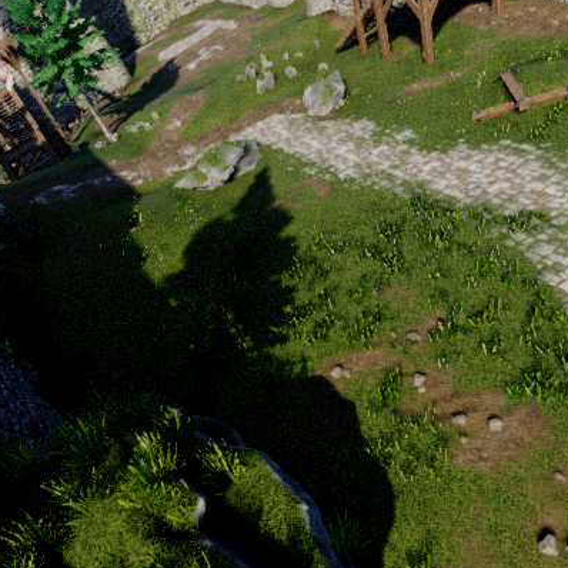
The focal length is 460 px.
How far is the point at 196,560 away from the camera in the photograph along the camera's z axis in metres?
5.22

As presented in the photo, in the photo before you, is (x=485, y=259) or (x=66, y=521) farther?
(x=485, y=259)

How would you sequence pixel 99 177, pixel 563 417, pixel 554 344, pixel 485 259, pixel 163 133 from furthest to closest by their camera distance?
1. pixel 163 133
2. pixel 99 177
3. pixel 485 259
4. pixel 554 344
5. pixel 563 417

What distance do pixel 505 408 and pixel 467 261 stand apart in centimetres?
468

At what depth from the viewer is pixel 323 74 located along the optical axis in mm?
24808

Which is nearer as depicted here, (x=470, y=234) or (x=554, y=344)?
(x=554, y=344)

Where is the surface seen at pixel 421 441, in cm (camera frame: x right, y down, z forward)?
(281, 329, 931)

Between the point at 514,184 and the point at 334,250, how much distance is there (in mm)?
5480

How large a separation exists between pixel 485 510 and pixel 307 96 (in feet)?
71.5

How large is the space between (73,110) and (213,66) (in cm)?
1418

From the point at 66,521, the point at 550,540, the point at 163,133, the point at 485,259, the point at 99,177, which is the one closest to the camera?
the point at 66,521

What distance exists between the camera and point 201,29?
4611 cm

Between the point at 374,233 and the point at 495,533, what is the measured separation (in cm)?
954

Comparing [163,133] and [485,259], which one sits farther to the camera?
[163,133]

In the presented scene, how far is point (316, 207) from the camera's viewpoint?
691 inches

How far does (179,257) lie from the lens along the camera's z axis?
16.6m

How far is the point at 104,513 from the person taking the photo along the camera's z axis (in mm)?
5907

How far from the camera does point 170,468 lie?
20.5 ft

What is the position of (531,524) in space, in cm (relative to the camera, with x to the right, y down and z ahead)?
(416, 409, 760)

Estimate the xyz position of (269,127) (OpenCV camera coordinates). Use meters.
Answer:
(-0.92, -7.85, 24.97)

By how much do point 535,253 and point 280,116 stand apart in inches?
661

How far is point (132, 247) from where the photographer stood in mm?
17758

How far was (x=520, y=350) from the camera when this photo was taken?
10.3 metres
